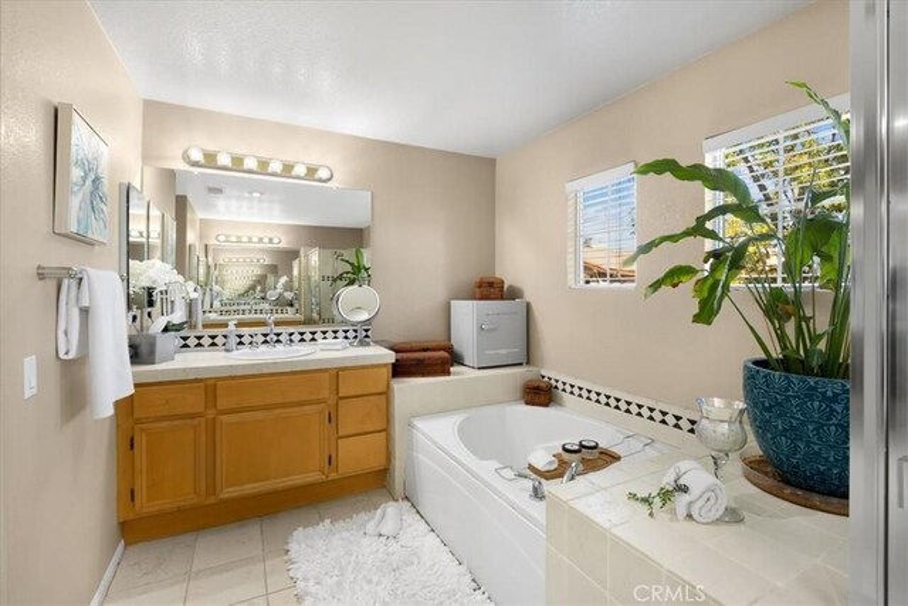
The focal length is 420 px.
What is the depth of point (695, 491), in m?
1.15
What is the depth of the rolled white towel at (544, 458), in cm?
214.8
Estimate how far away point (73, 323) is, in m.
1.47
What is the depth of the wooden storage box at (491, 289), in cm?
341.8
